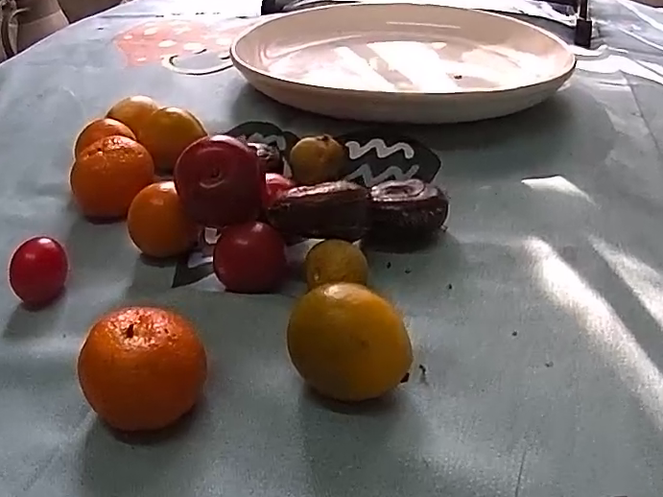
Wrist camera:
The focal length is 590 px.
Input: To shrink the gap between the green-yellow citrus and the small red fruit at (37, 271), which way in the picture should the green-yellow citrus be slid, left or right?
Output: left
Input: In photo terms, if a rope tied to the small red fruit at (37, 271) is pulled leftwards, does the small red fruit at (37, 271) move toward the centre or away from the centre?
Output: away from the centre
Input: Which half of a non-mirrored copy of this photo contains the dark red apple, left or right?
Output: left
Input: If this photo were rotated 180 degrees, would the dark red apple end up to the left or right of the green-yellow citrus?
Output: right
